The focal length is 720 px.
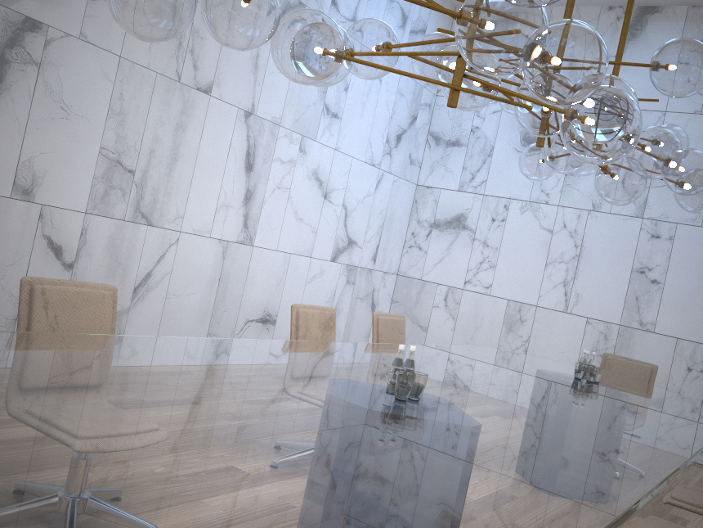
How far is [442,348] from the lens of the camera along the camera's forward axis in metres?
5.45

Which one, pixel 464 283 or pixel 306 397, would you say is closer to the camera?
pixel 306 397

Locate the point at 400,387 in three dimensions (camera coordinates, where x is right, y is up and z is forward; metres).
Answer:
(0.20, -0.50, 2.93)

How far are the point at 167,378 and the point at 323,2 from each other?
597 centimetres

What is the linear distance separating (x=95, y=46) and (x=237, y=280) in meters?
2.65

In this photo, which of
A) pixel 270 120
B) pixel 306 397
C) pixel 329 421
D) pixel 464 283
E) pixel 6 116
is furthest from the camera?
pixel 464 283

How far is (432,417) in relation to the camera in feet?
9.03

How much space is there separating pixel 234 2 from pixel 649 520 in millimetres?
2898

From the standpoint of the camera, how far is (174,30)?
2.37m

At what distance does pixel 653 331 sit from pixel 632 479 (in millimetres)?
6087

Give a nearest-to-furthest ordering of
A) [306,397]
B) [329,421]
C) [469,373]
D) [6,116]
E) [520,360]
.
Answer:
[329,421]
[306,397]
[469,373]
[6,116]
[520,360]

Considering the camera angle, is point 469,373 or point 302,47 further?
point 469,373

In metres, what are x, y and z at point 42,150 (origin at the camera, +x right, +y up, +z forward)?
(-2.24, 0.83, 5.31)

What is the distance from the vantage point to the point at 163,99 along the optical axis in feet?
20.0

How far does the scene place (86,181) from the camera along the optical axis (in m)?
5.65

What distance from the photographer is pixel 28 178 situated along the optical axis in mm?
5259

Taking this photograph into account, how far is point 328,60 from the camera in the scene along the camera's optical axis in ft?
8.79

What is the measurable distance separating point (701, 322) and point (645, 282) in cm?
72

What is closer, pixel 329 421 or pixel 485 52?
pixel 485 52

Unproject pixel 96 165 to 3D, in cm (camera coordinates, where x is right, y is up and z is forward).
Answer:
(-199, 77, 570)

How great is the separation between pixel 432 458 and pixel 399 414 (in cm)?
54

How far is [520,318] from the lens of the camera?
8869 millimetres

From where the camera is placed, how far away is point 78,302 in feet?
10.7
